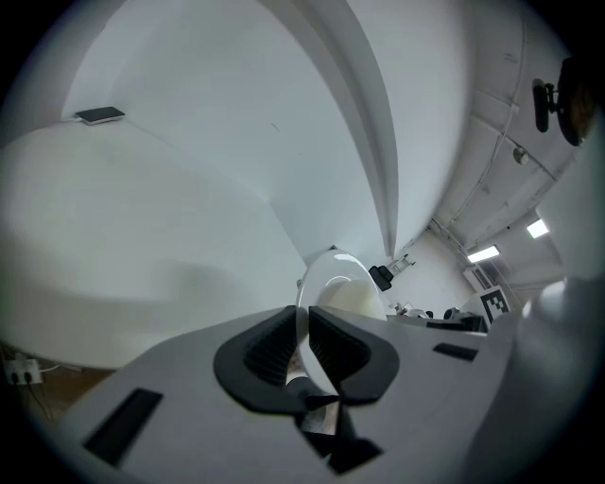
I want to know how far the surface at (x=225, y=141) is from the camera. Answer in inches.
16.6
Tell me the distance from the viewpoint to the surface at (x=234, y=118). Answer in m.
0.379
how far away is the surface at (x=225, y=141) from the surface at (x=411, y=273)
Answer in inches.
208.0
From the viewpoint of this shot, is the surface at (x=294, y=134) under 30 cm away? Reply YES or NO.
NO
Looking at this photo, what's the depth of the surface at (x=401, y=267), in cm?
404.7
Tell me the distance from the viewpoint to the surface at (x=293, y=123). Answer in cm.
48.3
